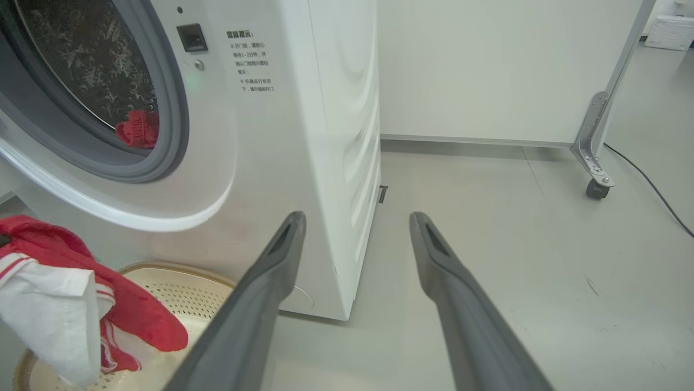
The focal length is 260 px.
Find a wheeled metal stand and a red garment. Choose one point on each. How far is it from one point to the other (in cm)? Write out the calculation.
Wheeled metal stand: at (601, 183), depth: about 67.1 cm
Red garment: at (136, 131), depth: about 38.9 cm
Offset across the image: about 98.6 cm
Depth offset = 67.1 - 38.9 = 28.2 cm
Straight-line distance = sqrt(offset across the image^2 + depth offset^2) = sqrt(98.6^2 + 28.2^2) = 102.6 cm
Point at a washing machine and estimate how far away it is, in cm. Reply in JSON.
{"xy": [251, 72], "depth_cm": 22.6}
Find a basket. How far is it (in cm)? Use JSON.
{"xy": [191, 289], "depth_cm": 48.1}
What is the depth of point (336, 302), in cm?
45.7
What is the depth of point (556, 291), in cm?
52.2
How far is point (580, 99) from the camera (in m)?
0.711
